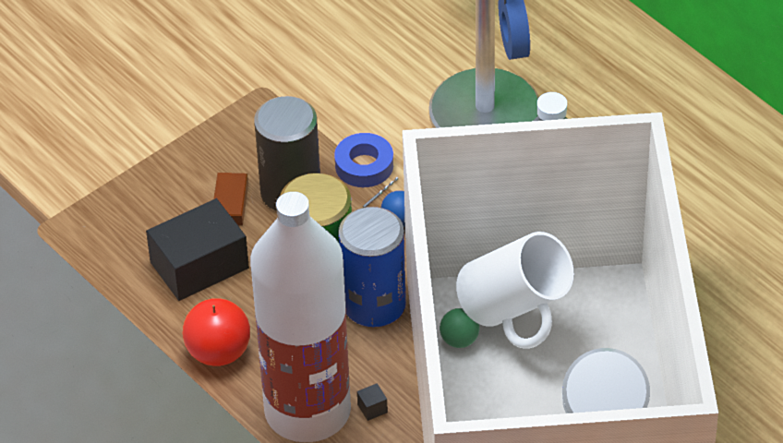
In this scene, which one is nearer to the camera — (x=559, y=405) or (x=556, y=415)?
(x=556, y=415)

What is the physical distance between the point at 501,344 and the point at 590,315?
0.100 meters

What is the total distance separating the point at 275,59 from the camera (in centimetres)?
321.3

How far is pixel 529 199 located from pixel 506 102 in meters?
0.258

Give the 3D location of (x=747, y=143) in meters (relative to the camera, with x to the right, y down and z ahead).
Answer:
(0.390, -0.085, 3.111)

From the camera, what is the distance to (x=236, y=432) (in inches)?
156.30

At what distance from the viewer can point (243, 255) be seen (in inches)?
117.56

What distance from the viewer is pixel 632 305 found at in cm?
295.7

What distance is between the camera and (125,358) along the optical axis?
406.2cm

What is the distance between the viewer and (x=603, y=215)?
2934 millimetres

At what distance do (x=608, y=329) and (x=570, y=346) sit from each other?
46mm

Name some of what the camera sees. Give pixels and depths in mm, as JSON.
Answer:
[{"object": "box", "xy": [198, 249], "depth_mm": 2956}, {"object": "block", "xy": [233, 194], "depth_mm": 3054}]

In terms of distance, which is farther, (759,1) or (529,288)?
(759,1)

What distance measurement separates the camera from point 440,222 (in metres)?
2.924

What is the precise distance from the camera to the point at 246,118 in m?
3.152

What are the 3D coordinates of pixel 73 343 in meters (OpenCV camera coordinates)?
(-0.457, 0.176, 4.082)

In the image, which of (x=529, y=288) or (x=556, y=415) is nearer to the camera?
(x=556, y=415)

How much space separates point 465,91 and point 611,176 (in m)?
0.315
